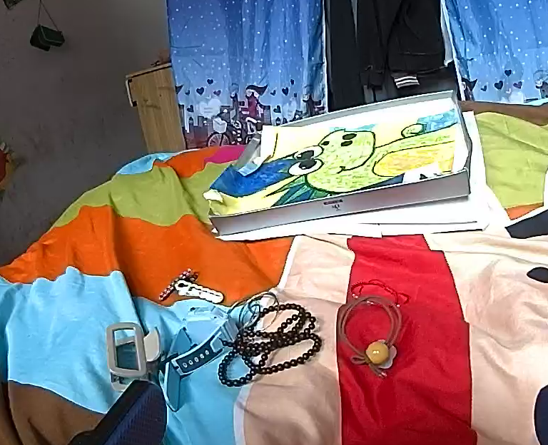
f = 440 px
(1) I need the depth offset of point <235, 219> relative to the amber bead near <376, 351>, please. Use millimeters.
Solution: 259
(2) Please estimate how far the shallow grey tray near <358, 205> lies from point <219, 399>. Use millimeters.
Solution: 288
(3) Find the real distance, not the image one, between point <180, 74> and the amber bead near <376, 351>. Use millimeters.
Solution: 1463
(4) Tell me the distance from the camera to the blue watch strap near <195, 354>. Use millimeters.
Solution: 373
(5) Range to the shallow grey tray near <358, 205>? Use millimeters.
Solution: 519
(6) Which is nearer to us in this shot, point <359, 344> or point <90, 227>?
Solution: point <359, 344>
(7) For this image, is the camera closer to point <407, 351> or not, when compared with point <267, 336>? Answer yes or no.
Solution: Yes.
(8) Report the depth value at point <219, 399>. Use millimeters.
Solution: 330
